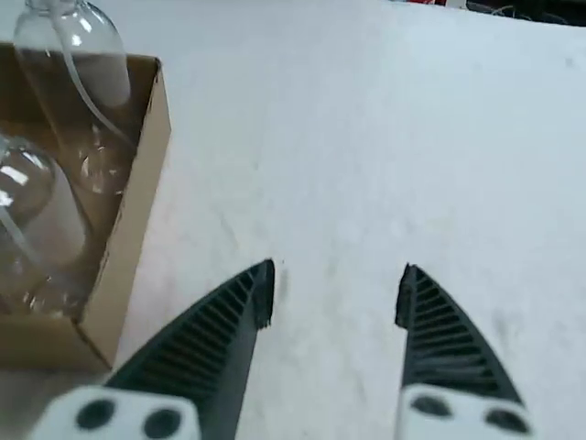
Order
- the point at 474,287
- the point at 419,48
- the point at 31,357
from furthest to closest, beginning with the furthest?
the point at 419,48 → the point at 474,287 → the point at 31,357

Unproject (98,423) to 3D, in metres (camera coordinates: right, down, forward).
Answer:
(-0.036, 0.036, 0.074)

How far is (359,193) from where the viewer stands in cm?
25.7

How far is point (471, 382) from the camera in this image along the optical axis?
8.3 centimetres

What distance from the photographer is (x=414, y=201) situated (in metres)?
0.26

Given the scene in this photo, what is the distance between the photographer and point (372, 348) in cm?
20.1

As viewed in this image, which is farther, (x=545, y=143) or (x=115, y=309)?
(x=545, y=143)

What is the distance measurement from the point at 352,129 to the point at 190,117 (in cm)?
11.1

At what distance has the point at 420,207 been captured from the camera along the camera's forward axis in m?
0.26

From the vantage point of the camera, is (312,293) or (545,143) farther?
(545,143)

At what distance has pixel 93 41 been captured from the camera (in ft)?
0.57

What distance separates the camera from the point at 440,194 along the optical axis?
0.27 m

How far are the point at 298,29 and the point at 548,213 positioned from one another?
0.796 ft

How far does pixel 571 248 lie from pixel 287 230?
17.4 cm

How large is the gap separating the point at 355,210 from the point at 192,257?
9.9cm

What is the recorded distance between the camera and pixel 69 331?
0.15 meters

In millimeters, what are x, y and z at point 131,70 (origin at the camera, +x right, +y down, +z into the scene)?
(-90, -80, 222)

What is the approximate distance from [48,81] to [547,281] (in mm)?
274

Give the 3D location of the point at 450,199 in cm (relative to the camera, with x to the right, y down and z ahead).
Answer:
(9.6, -1.3, 26.4)

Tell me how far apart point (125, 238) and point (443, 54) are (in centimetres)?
31.1

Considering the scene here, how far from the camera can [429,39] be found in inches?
14.78

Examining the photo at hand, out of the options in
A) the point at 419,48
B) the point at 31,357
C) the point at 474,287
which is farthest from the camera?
the point at 419,48

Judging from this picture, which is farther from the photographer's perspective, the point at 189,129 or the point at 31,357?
the point at 189,129
